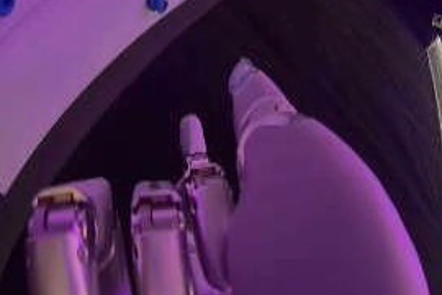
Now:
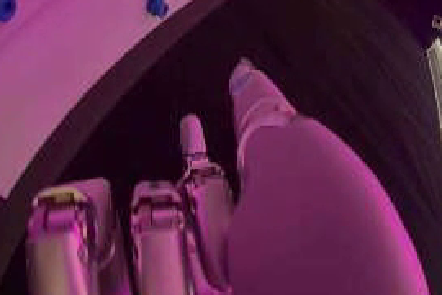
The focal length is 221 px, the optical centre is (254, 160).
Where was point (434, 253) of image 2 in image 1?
[434, 253]
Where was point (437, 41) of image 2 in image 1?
[437, 40]
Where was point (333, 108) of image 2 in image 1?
[333, 107]
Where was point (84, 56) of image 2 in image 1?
[83, 52]
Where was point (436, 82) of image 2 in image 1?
[436, 82]
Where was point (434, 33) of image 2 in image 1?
[434, 32]
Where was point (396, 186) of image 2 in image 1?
[396, 185]
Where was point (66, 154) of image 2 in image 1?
[64, 151]
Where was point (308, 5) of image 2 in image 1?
[308, 4]
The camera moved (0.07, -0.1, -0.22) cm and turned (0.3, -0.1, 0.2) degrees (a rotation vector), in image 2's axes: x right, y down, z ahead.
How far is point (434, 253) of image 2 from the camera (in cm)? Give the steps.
In image 1: (434, 253)
Lens distortion: too large to triangulate
Depth: about 98.5 cm
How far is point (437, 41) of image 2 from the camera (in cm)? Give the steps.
In image 1: (437, 40)
Lens distortion: too large to triangulate
Depth: about 191.0 cm
